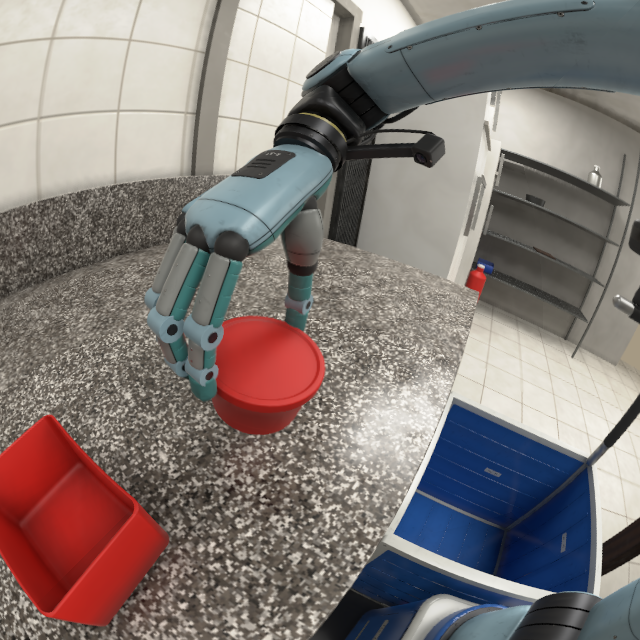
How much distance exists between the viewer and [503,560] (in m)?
0.592

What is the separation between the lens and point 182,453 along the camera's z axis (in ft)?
0.827

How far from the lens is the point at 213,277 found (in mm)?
150

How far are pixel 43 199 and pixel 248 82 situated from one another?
0.856m

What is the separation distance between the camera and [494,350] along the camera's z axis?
7.478 feet

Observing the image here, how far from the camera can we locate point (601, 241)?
6.870ft

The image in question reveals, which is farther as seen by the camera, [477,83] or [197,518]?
[197,518]

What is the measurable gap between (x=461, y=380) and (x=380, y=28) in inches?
108.20

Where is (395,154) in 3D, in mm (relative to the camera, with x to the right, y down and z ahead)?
(61, -134, 198)

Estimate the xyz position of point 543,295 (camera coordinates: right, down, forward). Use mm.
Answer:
(2587, -284, 2570)

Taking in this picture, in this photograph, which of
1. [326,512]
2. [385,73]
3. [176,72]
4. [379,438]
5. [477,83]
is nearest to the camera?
[477,83]

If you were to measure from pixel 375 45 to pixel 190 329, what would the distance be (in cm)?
26.2

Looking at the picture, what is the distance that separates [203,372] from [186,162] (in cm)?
95.7

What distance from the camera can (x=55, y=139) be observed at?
0.410 metres

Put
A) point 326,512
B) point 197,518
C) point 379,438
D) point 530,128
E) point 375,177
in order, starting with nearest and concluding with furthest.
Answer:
point 197,518, point 326,512, point 379,438, point 375,177, point 530,128

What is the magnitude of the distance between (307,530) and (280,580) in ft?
0.180

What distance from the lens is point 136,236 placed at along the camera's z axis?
733 mm

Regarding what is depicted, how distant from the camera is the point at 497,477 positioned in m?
0.696

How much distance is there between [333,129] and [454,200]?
5.356ft

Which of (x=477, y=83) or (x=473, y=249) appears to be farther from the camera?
(x=473, y=249)

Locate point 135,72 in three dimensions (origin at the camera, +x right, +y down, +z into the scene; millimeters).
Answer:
(-553, -742, 487)

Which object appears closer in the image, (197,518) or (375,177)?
(197,518)

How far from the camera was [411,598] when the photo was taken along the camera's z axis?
1.392 ft
